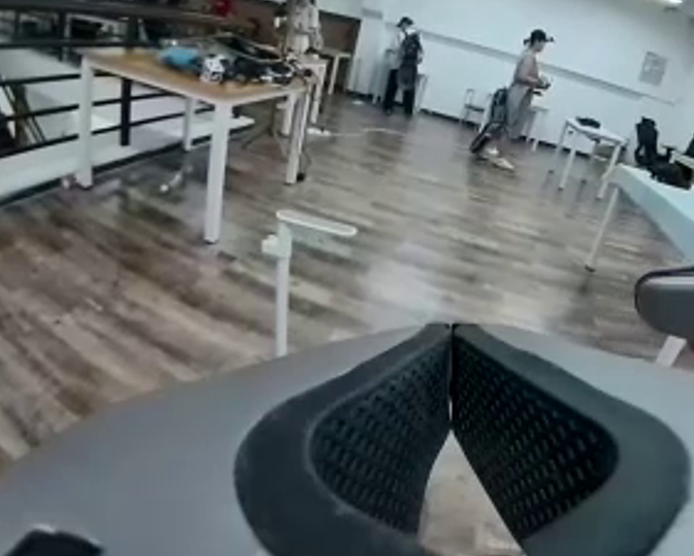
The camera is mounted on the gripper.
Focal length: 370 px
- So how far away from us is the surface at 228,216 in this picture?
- ~212.1 cm
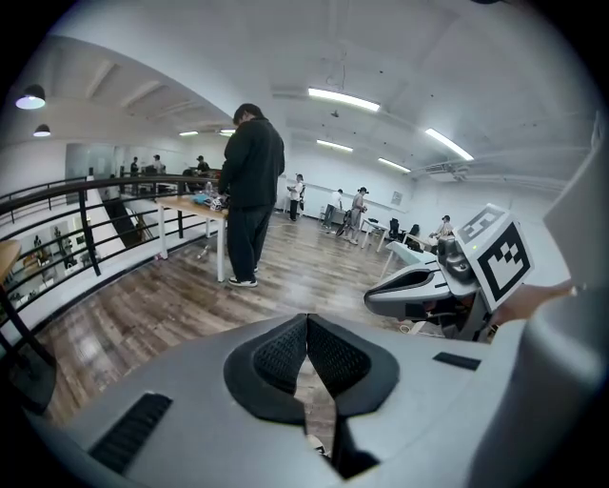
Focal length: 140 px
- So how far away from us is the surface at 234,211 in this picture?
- ~112.6 cm
